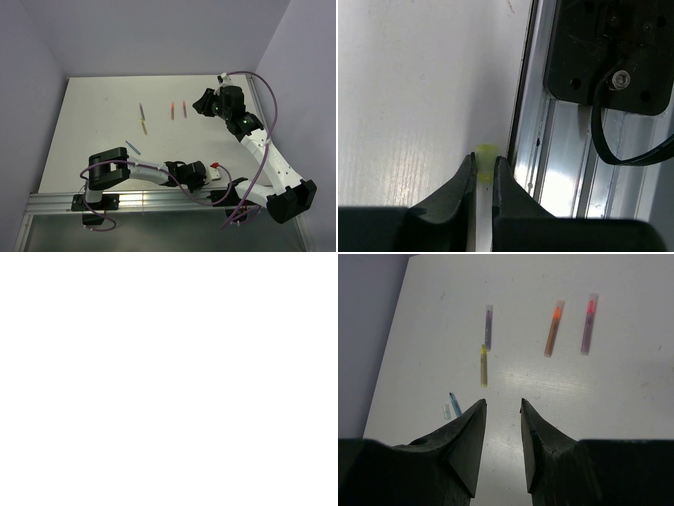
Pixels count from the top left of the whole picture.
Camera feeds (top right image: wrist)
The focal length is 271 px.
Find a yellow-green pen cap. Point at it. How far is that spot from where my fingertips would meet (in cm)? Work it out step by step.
Where the fingertips would meet: at (489, 162), depth ≈ 14.9 cm
Yellow-green pen cap: at (485, 153), depth ≈ 15.0 cm
Ahead = object depth - fingertip depth = 15.0 - 14.9 = 0.1 cm
Right of the fingertips ≈ -0.2 cm
Down from the fingertips ≈ -0.5 cm
Straight-line distance = √(ahead² + right² + down²) = √(0.1² + (-0.2)² + (-0.5)²) = 0.5 cm
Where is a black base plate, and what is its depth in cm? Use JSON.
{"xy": [618, 32], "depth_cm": 13.8}
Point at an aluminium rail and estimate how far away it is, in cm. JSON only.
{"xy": [569, 171], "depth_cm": 15.5}
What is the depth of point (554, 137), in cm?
15.2
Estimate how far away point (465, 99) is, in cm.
14.8
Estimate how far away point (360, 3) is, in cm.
13.9
